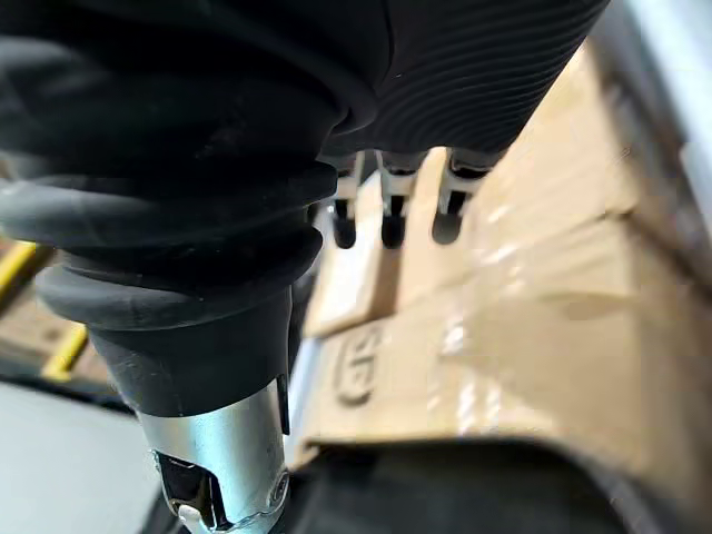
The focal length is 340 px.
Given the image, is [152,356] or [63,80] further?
[152,356]

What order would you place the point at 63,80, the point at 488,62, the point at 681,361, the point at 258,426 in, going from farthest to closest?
1. the point at 681,361
2. the point at 258,426
3. the point at 488,62
4. the point at 63,80

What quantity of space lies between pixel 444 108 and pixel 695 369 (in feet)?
0.431

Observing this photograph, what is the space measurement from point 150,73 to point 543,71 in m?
0.068

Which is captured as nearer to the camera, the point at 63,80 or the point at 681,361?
the point at 63,80

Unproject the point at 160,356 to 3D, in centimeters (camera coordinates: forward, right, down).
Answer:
(6.3, -3.5, 1.4)

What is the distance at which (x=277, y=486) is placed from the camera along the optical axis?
0.098 metres

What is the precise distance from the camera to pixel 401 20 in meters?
0.052

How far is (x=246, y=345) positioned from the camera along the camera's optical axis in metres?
0.069

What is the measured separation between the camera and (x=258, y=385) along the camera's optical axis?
0.077 metres

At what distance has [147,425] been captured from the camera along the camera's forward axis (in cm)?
7.3

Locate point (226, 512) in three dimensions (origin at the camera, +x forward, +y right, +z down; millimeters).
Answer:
(85, -31, 59)

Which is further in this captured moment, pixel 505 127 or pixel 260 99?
pixel 505 127

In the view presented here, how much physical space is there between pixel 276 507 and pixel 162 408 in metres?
0.052

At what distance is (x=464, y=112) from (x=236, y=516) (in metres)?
0.114

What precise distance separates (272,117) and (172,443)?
0.230ft

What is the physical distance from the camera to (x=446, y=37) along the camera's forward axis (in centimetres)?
5.6

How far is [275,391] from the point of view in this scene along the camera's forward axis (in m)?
0.084

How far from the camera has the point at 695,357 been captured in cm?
12.1

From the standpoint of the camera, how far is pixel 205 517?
82 mm

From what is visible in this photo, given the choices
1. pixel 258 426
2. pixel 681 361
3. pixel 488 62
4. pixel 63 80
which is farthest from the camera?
pixel 681 361

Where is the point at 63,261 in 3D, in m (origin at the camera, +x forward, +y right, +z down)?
(0.056, -0.047, -0.003)
